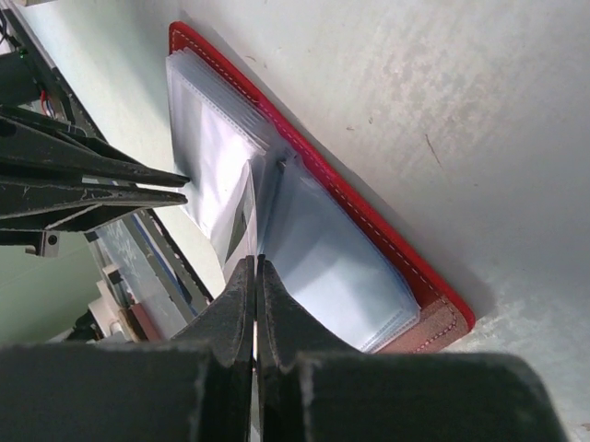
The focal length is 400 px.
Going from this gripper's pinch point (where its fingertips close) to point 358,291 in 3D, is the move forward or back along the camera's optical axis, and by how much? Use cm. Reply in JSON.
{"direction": "back", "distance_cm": 1.9}

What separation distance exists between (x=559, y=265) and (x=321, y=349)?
2.19 inches

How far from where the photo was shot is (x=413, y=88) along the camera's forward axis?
96 mm

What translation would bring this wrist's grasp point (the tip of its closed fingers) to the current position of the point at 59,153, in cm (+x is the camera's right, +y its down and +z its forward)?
(-9.0, -4.7, 1.9)

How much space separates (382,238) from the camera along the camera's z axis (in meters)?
0.121

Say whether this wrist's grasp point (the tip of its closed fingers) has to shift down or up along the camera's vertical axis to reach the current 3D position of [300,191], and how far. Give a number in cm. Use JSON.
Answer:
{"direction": "up", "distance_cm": 2.7}

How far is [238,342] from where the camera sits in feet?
0.241

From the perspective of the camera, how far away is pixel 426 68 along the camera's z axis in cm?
9.2

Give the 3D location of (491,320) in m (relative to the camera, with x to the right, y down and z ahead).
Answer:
(0.052, 0.027, 0.110)

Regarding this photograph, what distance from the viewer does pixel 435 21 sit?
8.5 cm

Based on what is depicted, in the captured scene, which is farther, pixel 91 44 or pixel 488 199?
pixel 91 44

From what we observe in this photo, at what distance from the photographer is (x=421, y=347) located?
129 millimetres

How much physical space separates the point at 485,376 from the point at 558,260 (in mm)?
69

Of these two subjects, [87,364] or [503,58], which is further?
[503,58]

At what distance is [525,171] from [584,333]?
0.127ft

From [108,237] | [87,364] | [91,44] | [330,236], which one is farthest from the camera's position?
[108,237]

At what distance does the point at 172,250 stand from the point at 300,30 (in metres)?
0.284

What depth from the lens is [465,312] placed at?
11.2 cm

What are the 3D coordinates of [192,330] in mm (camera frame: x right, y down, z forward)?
(-22, 23, 81)

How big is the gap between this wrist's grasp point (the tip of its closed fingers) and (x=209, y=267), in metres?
0.154

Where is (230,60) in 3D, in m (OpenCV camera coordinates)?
(-0.025, -0.061, 0.150)

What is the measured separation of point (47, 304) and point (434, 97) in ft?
6.957

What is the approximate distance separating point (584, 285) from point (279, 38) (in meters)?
0.102

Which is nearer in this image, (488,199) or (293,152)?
(488,199)

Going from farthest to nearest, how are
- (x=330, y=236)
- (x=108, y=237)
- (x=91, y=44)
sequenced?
(x=108, y=237)
(x=91, y=44)
(x=330, y=236)

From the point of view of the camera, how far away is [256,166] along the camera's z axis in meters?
0.138

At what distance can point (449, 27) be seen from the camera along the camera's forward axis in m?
0.084
